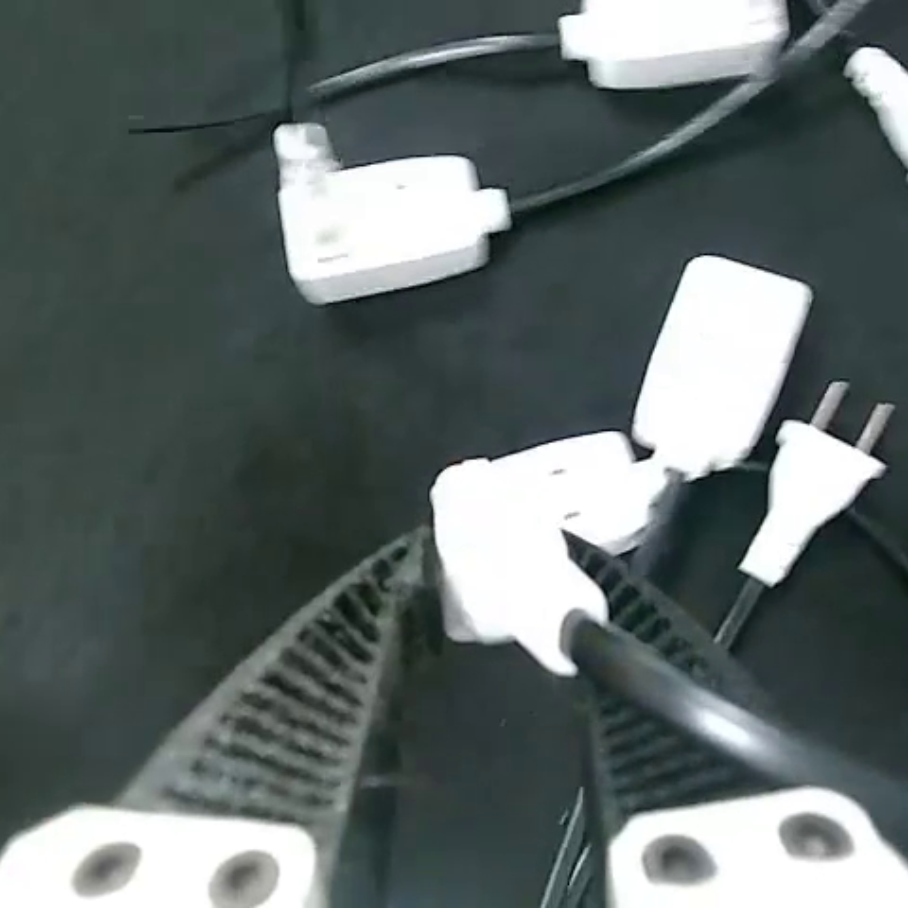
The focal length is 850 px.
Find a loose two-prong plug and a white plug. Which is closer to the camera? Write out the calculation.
Loose two-prong plug: pixel (812, 479), depth ≈ 20.6 cm
White plug: pixel (502, 540), depth ≈ 12.3 cm
Depths: 12.3 < 20.6
Closer: white plug
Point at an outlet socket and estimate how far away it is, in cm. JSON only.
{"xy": [725, 362], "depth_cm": 20.5}
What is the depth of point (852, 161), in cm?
23.5
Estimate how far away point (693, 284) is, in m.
0.211
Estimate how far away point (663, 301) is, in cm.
23.0
